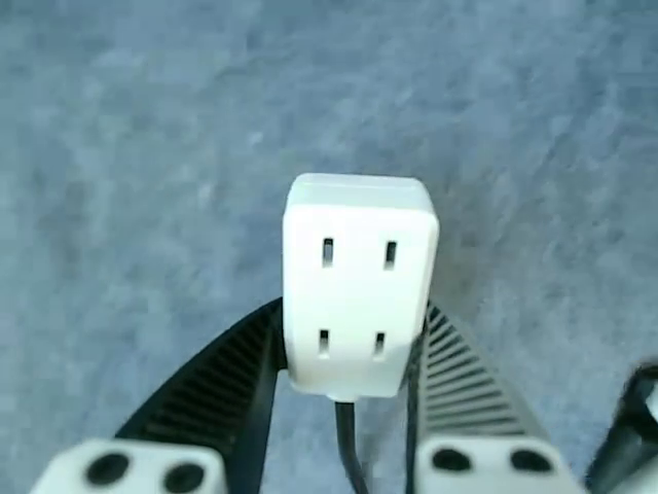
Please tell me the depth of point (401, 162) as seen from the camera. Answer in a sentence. The camera is 4.9 inches from point (401, 162).
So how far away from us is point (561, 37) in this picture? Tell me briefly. Around 4.4 inches.
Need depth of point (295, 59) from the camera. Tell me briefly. Around 4.3 inches.
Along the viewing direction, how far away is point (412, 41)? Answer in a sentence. It's 4.3 inches away.
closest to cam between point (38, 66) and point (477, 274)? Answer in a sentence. Point (38, 66) is the nearer one.
